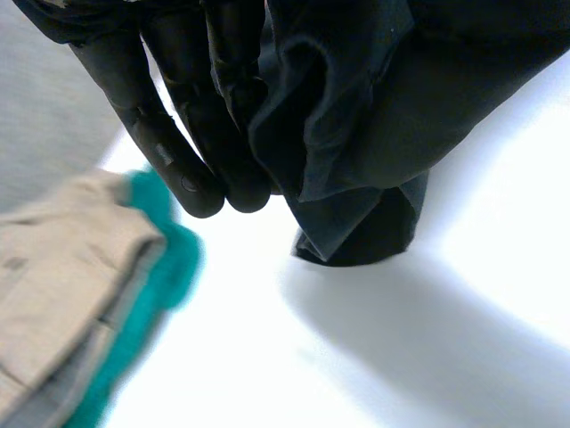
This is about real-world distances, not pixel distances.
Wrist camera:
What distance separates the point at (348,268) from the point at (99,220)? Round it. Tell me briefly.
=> Estimated: 27 cm.
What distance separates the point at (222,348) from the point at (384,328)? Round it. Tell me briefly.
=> Estimated: 14 cm.
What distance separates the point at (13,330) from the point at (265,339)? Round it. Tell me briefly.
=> Estimated: 24 cm.
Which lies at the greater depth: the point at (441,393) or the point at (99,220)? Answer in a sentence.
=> The point at (99,220) lies farther out.
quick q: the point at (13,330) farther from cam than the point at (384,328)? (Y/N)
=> Y
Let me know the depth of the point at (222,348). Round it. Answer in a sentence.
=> The camera is 30 cm from the point at (222,348).
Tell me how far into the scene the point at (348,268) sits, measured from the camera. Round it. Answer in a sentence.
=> That's 27 cm.
